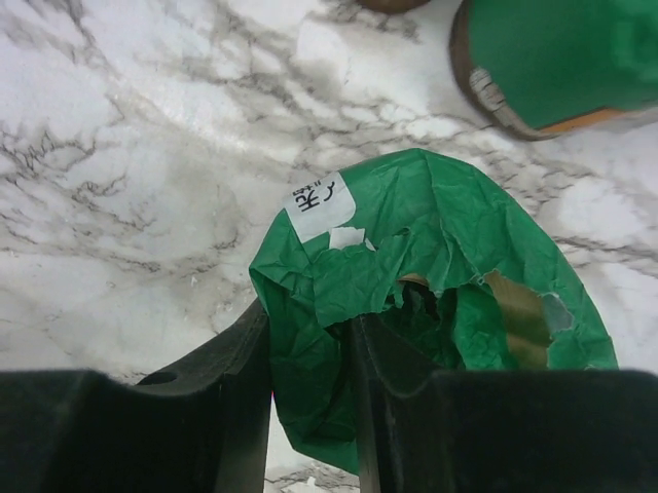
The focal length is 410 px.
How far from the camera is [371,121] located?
26.2 cm

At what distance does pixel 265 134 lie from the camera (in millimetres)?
256

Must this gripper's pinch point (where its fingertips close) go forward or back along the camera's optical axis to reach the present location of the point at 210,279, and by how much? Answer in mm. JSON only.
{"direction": "forward", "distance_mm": 114}

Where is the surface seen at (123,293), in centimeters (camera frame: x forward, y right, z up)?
(25.9, -13.4, -2.9)

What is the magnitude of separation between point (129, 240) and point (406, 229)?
20.7 centimetres

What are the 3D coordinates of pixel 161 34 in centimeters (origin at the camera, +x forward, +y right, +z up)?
(24.4, -10.4, 13.1)

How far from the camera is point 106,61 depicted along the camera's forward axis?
242mm

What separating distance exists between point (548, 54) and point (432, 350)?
0.496ft

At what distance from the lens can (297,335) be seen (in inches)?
4.68

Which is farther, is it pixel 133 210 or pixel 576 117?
pixel 133 210

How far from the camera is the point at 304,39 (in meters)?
0.252

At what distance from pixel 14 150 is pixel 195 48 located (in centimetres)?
12.6

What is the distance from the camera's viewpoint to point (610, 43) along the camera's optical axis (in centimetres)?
15.7

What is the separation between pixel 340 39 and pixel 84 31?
0.155 meters

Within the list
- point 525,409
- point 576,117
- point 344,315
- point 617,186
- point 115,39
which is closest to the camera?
point 525,409

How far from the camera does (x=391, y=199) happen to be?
0.117 m

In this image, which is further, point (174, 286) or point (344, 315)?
point (174, 286)

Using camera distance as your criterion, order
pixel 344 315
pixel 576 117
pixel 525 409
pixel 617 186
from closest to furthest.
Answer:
pixel 525 409 < pixel 344 315 < pixel 576 117 < pixel 617 186

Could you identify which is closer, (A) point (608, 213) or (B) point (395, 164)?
(B) point (395, 164)

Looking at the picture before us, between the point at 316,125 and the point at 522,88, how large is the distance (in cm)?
12.1

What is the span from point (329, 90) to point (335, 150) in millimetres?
38

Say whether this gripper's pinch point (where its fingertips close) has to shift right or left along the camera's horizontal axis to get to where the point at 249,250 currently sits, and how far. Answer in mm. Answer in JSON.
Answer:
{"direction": "left", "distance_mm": 48}

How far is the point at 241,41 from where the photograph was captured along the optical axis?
0.815 feet

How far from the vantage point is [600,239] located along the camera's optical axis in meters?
0.287

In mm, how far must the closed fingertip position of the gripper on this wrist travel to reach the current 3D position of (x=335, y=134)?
146

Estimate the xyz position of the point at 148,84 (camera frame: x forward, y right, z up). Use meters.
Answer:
(0.246, -0.113, 0.101)

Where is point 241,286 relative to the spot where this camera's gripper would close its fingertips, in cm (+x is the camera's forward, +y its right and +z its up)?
(11.7, -5.4, -0.5)
